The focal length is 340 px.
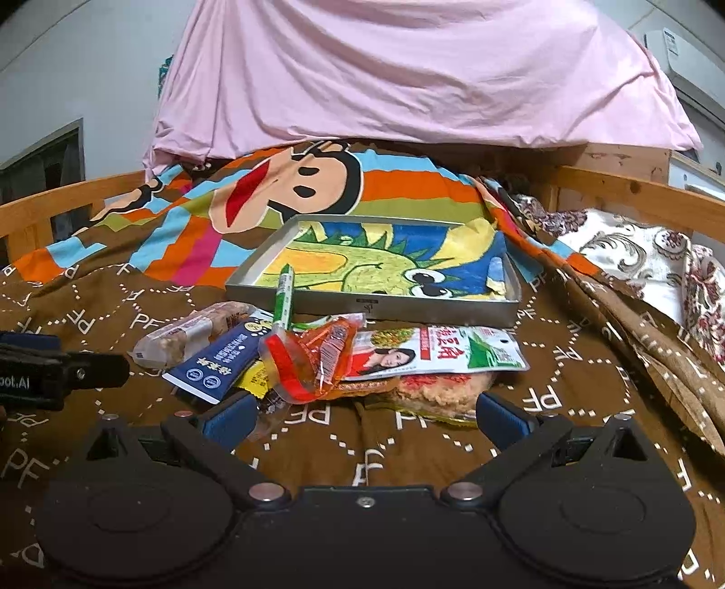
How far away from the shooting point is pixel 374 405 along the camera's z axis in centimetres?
23.8

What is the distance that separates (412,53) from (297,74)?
1.083ft

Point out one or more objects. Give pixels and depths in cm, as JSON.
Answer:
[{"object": "orange-red sachet", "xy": [316, 357], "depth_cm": 25.6}, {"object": "crumbly packet", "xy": [434, 394], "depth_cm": 22.5}]

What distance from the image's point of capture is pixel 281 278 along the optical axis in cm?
35.7

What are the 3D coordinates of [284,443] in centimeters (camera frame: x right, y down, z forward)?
(-5.4, 8.6, 20.5)

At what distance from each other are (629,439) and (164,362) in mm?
291

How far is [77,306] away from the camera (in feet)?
0.895

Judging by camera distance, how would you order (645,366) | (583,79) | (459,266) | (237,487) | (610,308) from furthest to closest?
(583,79) > (459,266) > (610,308) > (645,366) > (237,487)

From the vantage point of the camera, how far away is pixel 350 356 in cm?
27.5

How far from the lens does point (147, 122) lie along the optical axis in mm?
957

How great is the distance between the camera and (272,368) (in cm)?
23.9

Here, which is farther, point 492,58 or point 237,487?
point 492,58

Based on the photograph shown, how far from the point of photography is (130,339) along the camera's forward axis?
269mm

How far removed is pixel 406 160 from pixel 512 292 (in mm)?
458

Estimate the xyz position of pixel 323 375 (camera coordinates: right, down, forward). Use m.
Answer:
(-0.033, 0.048, 0.253)

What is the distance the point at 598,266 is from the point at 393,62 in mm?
656

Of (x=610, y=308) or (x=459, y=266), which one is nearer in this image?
(x=610, y=308)

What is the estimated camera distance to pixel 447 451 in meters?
0.196
